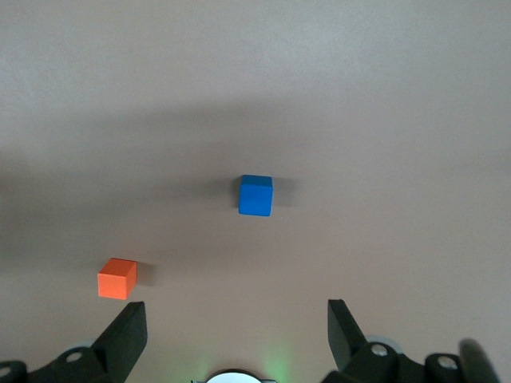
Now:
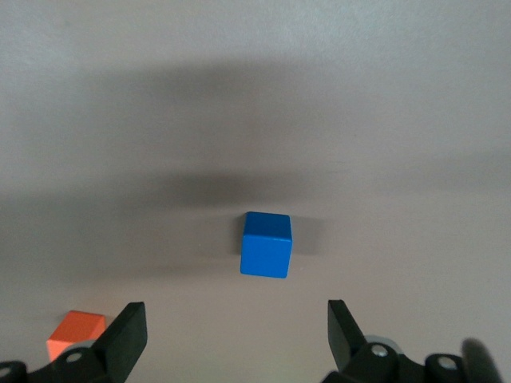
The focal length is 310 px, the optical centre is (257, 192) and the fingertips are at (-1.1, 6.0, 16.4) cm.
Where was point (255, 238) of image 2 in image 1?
[248, 186]
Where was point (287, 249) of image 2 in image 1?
[270, 193]
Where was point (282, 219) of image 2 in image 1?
[266, 178]
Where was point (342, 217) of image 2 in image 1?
[308, 177]
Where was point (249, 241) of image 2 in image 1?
[244, 188]
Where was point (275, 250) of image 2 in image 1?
[262, 194]
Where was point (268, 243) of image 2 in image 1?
[257, 190]
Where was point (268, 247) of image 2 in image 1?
[257, 192]
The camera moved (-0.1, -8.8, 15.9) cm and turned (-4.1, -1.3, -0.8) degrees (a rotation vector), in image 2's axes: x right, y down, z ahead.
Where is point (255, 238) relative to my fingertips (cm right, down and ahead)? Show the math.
In image 1: (248, 186)
Lens distortion: small
With the camera's turn undone = (248, 186) rotated by (4.1, 1.3, 0.8) degrees = (255, 164)
Shift in y = 164 - 238 = -74 px
Pixels from centre = 164 - 192 = -28 px
Depth = (focal length · move down - pixels from centre · move ahead) / shift = (310 · (-8.8) - (-28) · 15.9) / (-74) = (-2728 - (-445.2)) / (-74) = -2282.8 / (-74) = 30.8 cm
Right of the camera = (x - centre x) · depth / focal length = (255 - 257) · 30.8 / 310 = -0.2 cm
Down from the camera = (y - centre y) · depth / focal length = (238 - 192) · 30.8 / 310 = 4.6 cm
Offset = (right, down, depth) - fingertips = (-0.2, 4.6, 30.8) - (-1.1, 6.0, 16.4) = (0.9, -1.4, 14.4) cm
If I closed now, would that point be between the fingertips? no
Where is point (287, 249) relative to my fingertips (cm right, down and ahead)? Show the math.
In image 1: (270, 193)
Lens distortion: small
With the camera's turn undone = (270, 193) rotated by (4.1, 1.3, 0.8) degrees = (277, 171)
Shift in y = 171 - 249 = -78 px
Pixels from centre = 171 - 192 = -21 px
Depth = (focal length · move down - pixels from centre · move ahead) / shift = (310 · (-8.8) - (-21) · 15.9) / (-78) = (-2728 - (-333.9)) / (-78) = -2394.1 / (-78) = 30.7 cm
Right of the camera = (x - centre x) · depth / focal length = (287 - 257) · 30.7 / 310 = 3.0 cm
Down from the camera = (y - centre y) · depth / focal length = (249 - 192) · 30.7 / 310 = 5.6 cm
Offset = (right, down, depth) - fingertips = (3.0, 5.6, 30.7) - (-1.1, 6.0, 16.4) = (4.1, -0.4, 14.3) cm
If I closed now, would that point be between the fingertips? no
